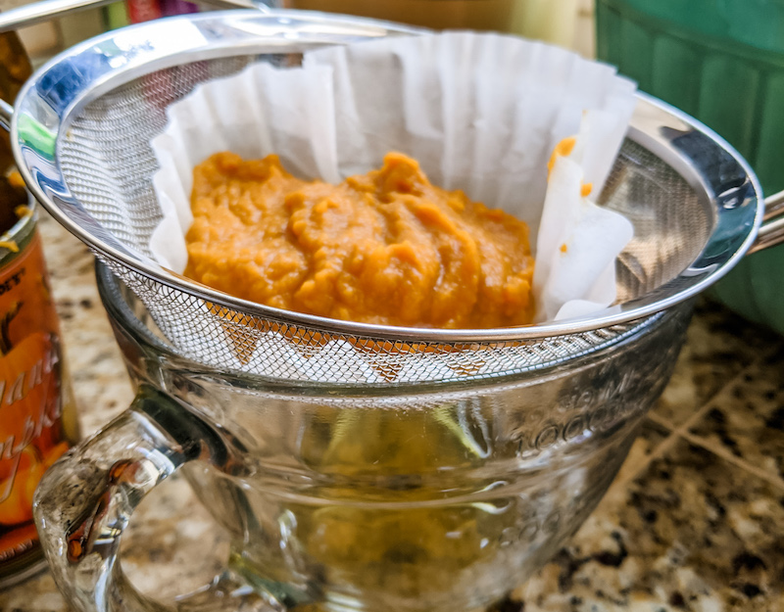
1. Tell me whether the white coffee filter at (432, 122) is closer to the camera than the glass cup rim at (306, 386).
no
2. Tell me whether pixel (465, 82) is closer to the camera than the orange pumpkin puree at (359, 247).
no
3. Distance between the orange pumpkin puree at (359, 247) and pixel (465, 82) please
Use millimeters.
about 81 mm
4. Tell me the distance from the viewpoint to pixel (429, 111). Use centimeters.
about 34.9 cm
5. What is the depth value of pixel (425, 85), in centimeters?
about 34.5 cm
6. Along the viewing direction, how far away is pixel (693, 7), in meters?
about 0.318 m
